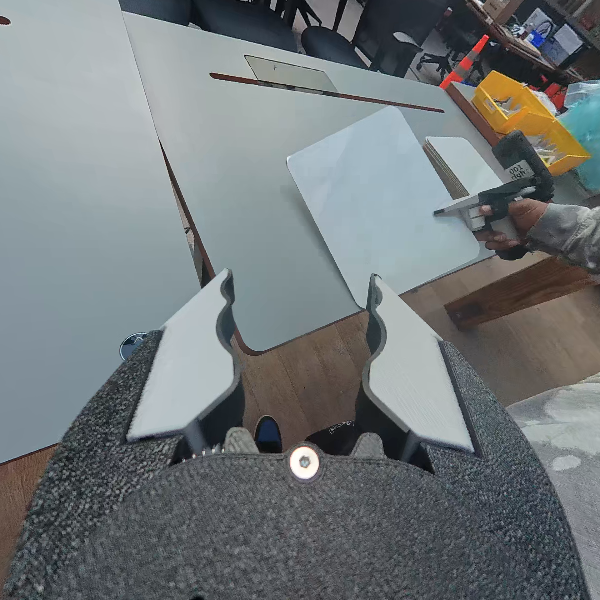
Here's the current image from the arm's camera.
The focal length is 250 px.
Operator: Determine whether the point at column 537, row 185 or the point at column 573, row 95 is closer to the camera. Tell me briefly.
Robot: The point at column 537, row 185.
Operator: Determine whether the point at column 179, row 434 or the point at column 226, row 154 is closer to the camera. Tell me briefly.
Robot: The point at column 179, row 434.
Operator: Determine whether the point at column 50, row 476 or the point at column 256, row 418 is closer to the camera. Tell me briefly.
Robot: The point at column 50, row 476.
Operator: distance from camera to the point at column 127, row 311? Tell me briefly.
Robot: Maybe 0.272 meters.
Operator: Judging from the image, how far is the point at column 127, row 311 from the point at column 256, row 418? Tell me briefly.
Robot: About 0.825 meters.
